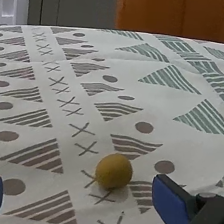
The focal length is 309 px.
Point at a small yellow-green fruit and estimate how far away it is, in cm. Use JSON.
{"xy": [114, 171], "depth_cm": 21.8}
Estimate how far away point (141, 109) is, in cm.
31.1
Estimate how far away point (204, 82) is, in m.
0.39
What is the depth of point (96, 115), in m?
0.29
